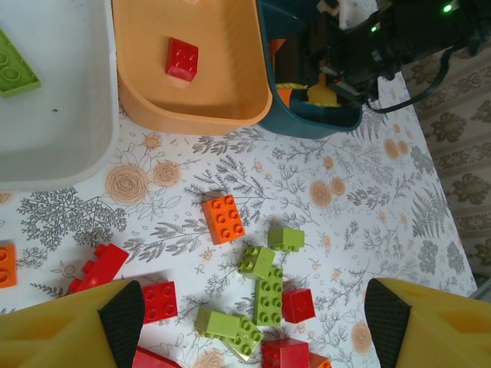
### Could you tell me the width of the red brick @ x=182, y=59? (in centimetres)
That'd be about 3.4 cm.

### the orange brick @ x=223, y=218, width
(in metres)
About 0.036 m.

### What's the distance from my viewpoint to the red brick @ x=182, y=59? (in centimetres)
Estimated at 34.0 cm.

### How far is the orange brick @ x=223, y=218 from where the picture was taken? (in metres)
Approximately 0.317 m.

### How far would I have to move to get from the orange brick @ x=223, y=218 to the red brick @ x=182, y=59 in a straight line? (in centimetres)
Looks like 18.7 cm.

